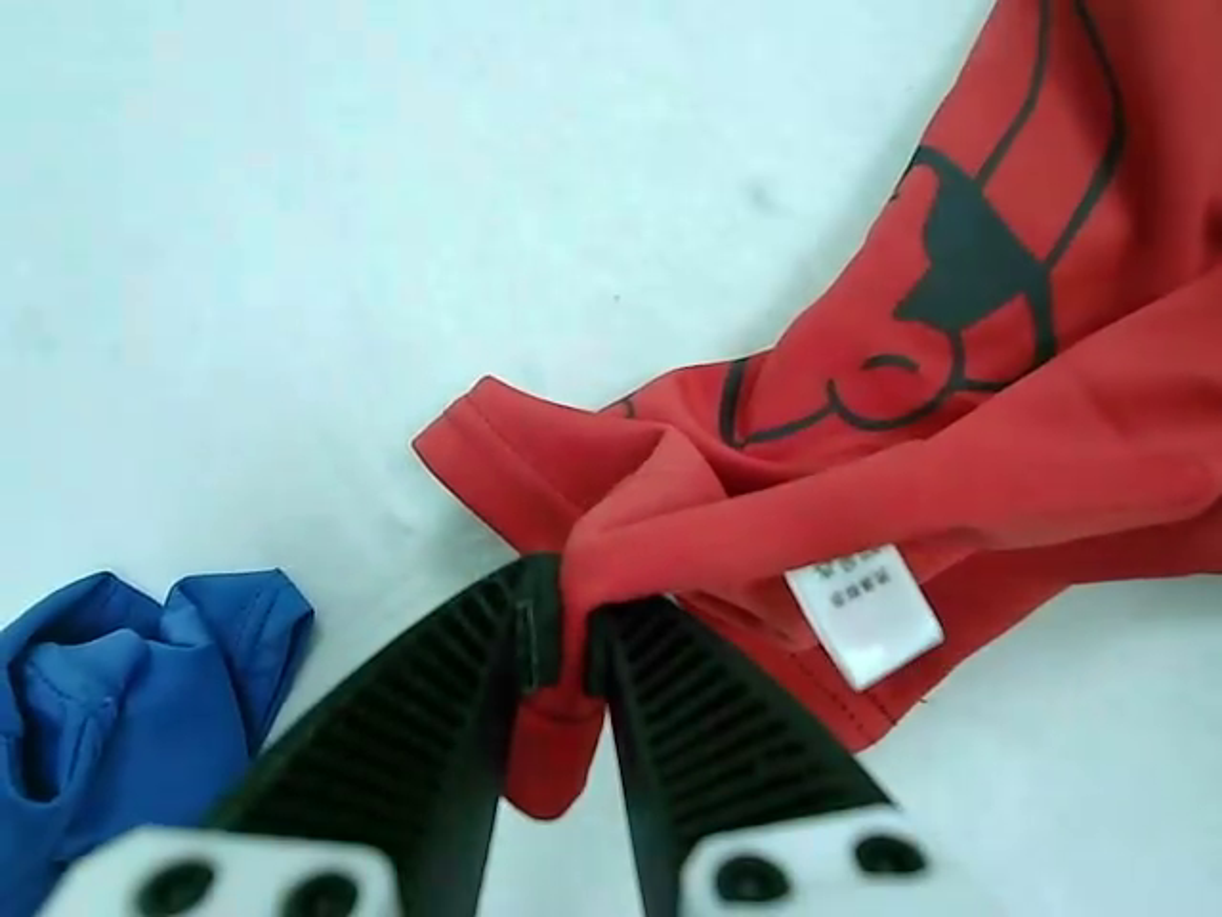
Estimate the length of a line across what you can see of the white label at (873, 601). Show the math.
Physical size ≈ 1.9 cm
Endpoints: (818, 635), (913, 578)
Apparent size = √((913 − 818)² + (635 − 578)²) = 111 px
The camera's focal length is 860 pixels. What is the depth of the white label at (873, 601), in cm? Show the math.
Distance from the camera = focal length × physical size / apparent size = 860 × 1.9 / 111 = 14.7 cm
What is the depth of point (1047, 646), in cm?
18.3
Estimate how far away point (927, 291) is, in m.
0.181
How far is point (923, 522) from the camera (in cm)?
14.2
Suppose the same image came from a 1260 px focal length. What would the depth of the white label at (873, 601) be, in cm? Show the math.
Distance from the camera = focal length × physical size / apparent size = 1260 × 1.9 / 111 = 21.6 cm
